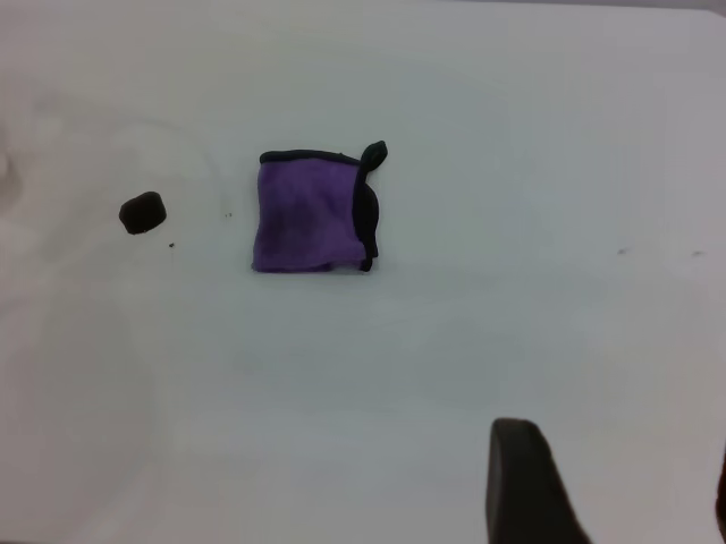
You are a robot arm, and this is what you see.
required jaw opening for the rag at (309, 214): 4.1 in
